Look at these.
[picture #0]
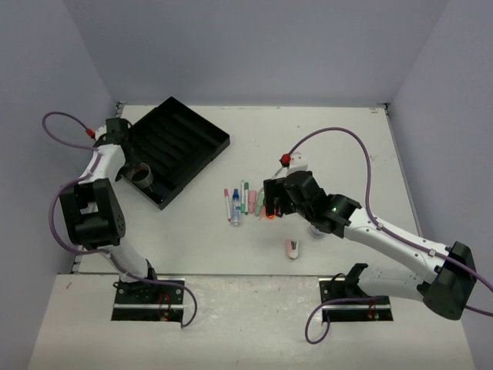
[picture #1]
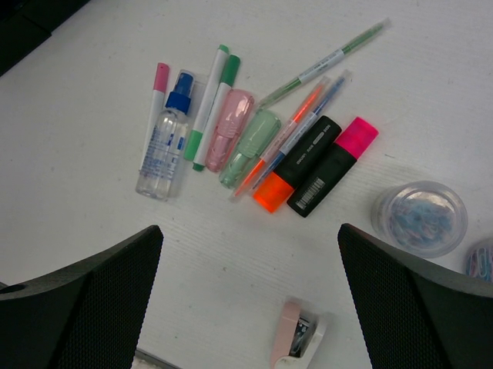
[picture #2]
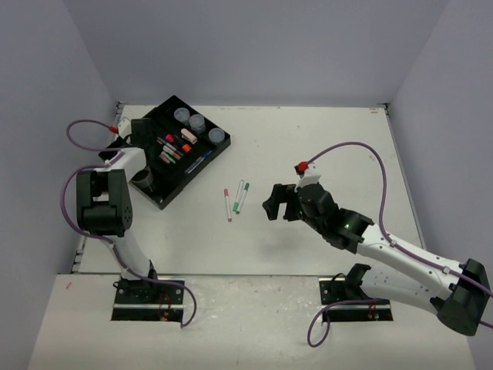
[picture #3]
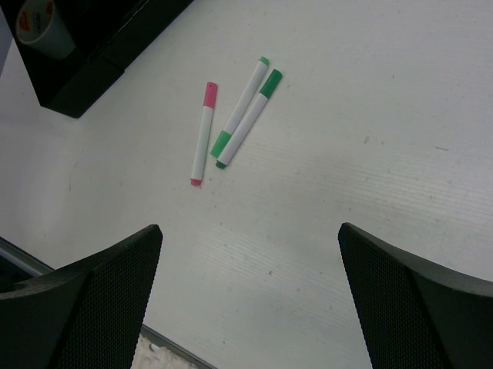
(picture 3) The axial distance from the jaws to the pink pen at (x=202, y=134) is 18.7 centimetres.
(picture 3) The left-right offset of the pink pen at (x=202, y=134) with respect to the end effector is 5.6 centimetres left.
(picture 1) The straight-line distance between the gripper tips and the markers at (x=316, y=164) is 15.4 centimetres.
